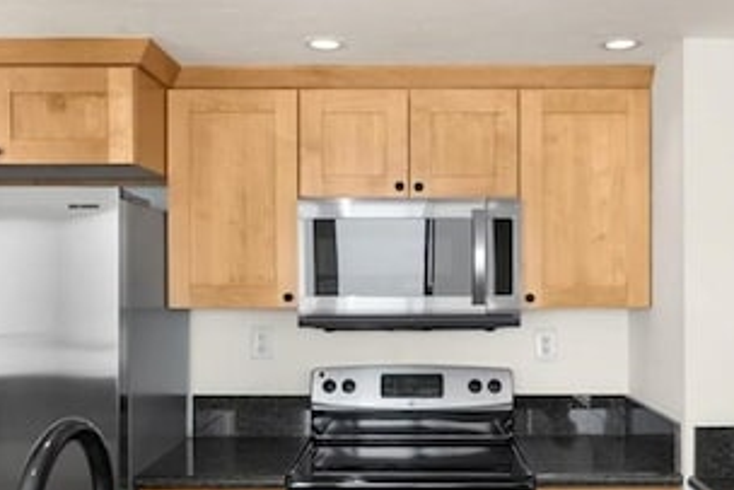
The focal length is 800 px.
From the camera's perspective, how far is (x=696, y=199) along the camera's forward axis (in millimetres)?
2506

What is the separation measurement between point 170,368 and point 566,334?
153 cm

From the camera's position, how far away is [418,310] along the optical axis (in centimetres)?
278

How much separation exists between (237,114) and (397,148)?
593 mm

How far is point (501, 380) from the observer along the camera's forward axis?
298 cm

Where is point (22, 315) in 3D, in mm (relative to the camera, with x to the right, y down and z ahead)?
(-1018, 214, 2430)

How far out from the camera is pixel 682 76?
8.35ft

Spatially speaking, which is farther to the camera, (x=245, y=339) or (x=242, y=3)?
(x=245, y=339)

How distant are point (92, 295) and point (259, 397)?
3.15 ft

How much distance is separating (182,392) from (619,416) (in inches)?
68.1

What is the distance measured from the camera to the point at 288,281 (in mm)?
2915

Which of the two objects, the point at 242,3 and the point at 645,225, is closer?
the point at 242,3

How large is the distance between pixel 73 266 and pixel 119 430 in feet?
1.69

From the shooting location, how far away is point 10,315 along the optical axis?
243 centimetres

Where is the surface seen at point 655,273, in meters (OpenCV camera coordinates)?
(1.04, 0.11, 2.81)

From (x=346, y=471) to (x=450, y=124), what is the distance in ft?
4.18

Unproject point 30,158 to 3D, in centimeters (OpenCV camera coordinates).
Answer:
(-110, -28, 271)

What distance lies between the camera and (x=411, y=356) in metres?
3.17

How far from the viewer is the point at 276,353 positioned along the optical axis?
322cm

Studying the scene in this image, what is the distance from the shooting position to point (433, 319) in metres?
2.80
